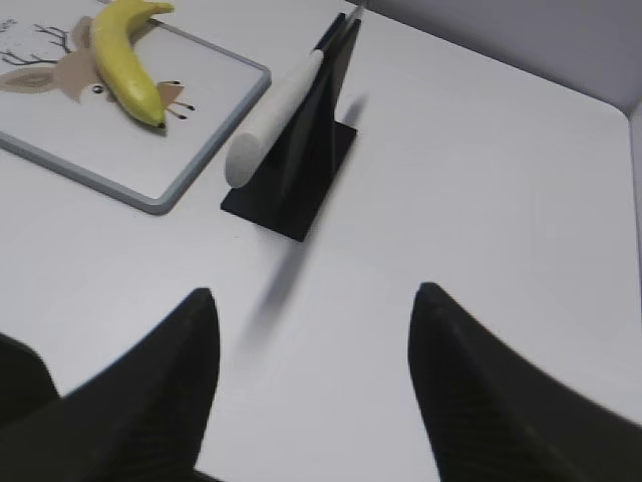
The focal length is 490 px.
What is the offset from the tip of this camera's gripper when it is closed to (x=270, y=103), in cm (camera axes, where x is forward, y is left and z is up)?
(17.1, 3.0, 9.6)

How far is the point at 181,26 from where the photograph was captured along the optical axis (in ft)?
1.82

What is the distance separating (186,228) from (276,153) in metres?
0.11

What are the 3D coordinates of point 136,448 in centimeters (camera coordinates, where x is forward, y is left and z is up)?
(6.9, 2.6, -3.1)

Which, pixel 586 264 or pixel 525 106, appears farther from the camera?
pixel 525 106

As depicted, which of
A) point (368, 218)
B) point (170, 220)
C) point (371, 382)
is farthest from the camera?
point (368, 218)

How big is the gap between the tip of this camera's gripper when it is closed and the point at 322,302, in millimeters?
267

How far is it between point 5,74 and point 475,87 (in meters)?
0.50

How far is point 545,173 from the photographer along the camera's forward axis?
1.741ft

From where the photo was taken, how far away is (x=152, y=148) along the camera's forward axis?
0.43m

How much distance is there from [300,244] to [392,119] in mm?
201

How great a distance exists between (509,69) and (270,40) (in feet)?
1.01

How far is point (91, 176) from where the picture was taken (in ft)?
1.32

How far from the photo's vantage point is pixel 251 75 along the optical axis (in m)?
0.52

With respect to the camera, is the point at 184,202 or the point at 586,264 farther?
the point at 586,264

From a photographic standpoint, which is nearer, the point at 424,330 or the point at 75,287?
the point at 424,330

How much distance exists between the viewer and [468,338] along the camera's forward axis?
3.62 inches

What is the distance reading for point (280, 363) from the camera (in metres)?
0.35

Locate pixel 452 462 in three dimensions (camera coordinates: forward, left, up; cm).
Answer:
(9.5, -2.5, -4.6)

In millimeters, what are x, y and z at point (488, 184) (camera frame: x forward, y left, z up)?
(504, -169, 39)

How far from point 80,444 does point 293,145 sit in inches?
11.96

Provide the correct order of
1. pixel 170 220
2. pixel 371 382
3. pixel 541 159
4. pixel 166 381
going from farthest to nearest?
pixel 541 159, pixel 170 220, pixel 371 382, pixel 166 381

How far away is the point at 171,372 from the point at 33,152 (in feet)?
1.30

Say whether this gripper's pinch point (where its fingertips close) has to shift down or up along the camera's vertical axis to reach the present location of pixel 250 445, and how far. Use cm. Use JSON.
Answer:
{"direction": "down", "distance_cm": 11.6}

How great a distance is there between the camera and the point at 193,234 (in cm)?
39.9

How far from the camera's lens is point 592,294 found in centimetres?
44.5

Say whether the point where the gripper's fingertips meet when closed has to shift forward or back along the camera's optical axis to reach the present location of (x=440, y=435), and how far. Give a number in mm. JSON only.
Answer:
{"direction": "back", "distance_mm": 20}
